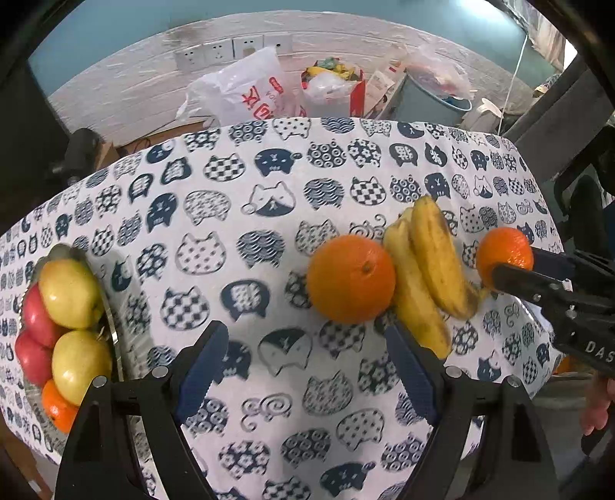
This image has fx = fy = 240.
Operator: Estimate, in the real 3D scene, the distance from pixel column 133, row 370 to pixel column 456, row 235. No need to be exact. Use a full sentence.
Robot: Pixel column 133, row 370 and pixel column 456, row 235 sit about 36 centimetres from each other.
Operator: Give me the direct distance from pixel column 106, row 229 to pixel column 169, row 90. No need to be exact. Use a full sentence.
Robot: Pixel column 106, row 229 and pixel column 169, row 90 are 62 centimetres apart.
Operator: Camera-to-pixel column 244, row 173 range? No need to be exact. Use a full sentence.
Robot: The distance from the camera to pixel column 244, row 173 comes out to 21 centimetres.
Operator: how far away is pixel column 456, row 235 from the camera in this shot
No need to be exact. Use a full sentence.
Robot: The estimated depth of pixel column 456, row 235 from the camera is 23 centimetres.
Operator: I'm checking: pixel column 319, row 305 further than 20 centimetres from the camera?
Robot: no
